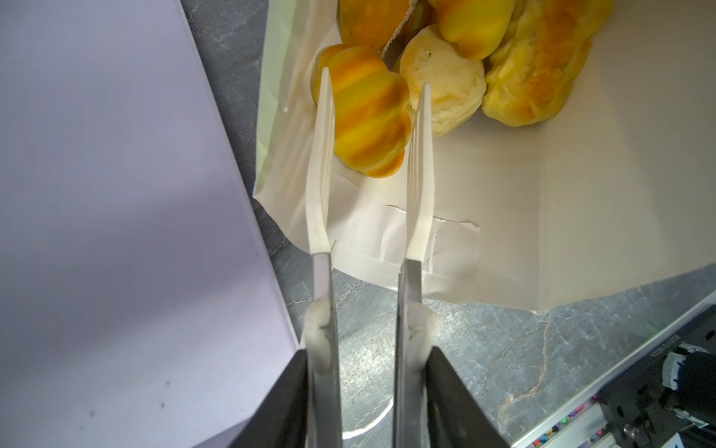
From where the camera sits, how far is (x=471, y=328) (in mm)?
240

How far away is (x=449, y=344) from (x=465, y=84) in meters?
0.209

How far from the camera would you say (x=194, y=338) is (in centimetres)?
19.9

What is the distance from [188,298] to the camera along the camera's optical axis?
20.1 cm

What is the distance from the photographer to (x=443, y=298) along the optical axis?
0.237 meters

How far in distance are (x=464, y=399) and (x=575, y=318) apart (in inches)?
10.88

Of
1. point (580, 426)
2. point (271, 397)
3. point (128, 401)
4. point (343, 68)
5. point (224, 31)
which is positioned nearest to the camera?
point (271, 397)

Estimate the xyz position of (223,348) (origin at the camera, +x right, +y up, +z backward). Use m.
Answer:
(-0.112, -0.096, -0.201)

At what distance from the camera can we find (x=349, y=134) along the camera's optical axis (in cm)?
16.6

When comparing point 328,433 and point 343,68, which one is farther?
point 343,68

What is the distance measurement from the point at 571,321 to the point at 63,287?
1.464 ft

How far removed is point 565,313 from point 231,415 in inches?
12.67

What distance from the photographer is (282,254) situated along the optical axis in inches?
8.59

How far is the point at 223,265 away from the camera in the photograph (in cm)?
20.7

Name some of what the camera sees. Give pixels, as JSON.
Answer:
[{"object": "paper bag", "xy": [543, 194]}]

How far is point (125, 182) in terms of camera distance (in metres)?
0.201

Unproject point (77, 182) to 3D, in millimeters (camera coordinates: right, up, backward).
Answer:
(-222, 28, -196)

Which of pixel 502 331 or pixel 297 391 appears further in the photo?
pixel 502 331
